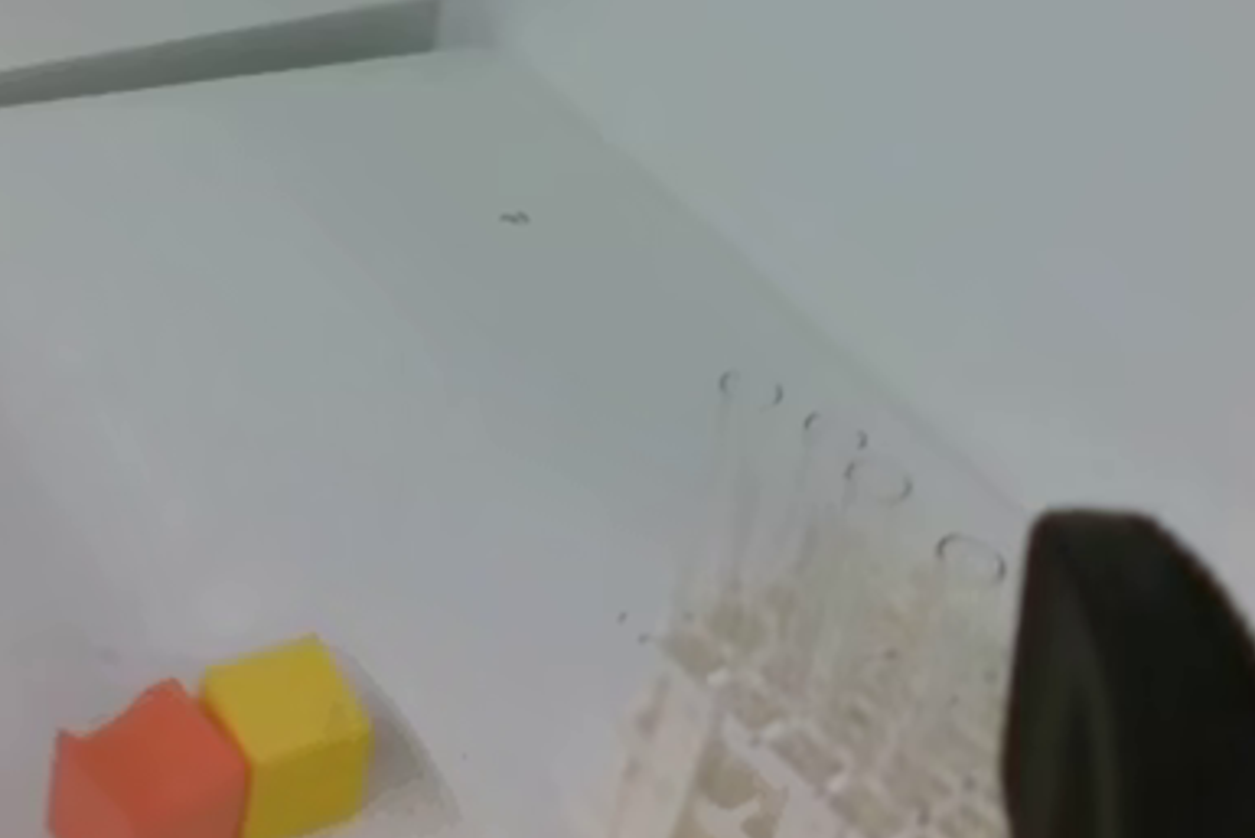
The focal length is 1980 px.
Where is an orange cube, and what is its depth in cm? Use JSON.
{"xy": [148, 793], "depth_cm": 37.7}
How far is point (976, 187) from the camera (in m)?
0.566
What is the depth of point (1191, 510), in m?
0.526
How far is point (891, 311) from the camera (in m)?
0.601
